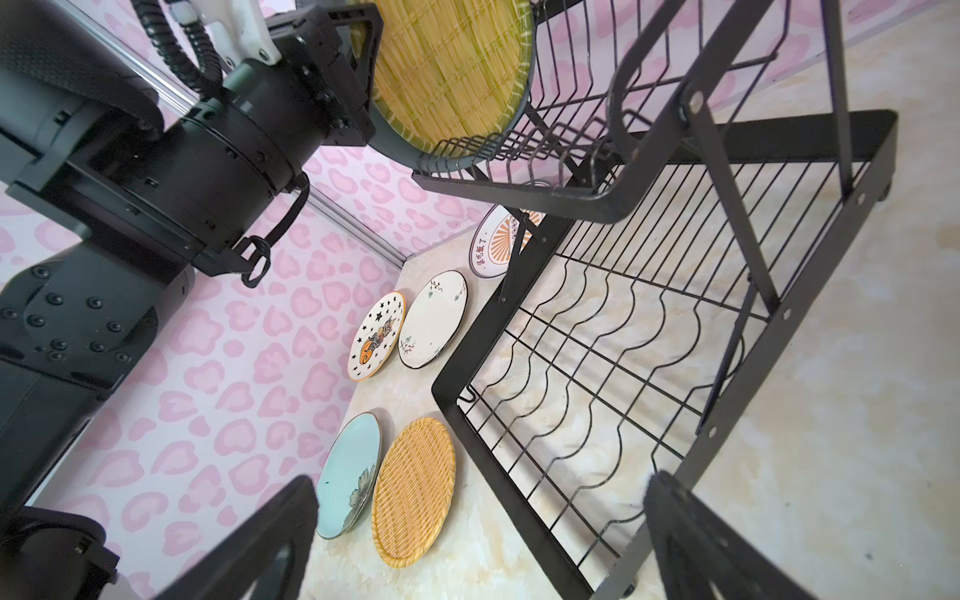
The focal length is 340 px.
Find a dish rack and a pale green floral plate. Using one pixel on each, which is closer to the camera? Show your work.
Dish rack: pixel (598, 382), depth ≈ 35.1 cm
Pale green floral plate: pixel (351, 465), depth ≈ 63.0 cm
Depths: 35.1 < 63.0
Closer to the camera: dish rack
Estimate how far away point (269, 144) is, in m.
0.194
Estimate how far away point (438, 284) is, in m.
0.711
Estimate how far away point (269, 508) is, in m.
0.080
